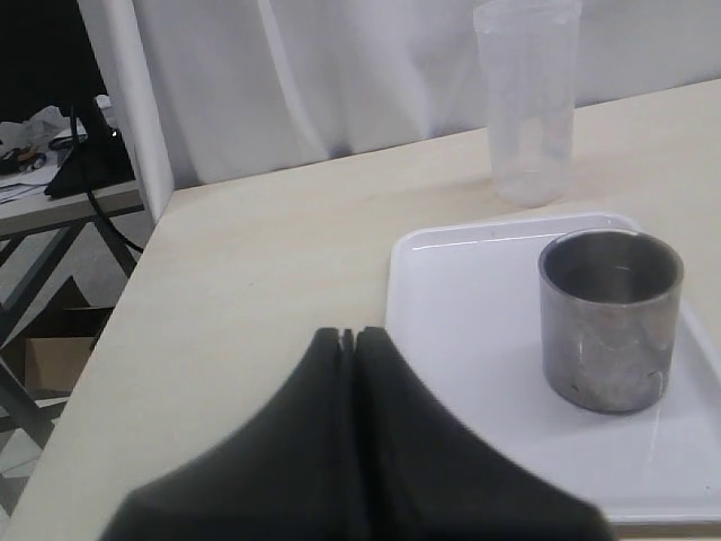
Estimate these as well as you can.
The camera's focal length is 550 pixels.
how much deeper in the frame is the white tray at x=461, y=303 than the steel cup at x=611, y=320
=> Depth difference is 134 millimeters.
Depth to the white post at x=131, y=100, please.
=> It's 596 millimeters away.
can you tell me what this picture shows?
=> a dark gripper points toward a pale tabletop with a metal cup sitting in a white tray, a tall clear plastic container behind it, and a white sheet-like backdrop at the back.
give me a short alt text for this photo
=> metal cup in a white tray on a pale table, seen past a dark gripper.
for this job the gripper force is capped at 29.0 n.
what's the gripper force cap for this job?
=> 29.0 n
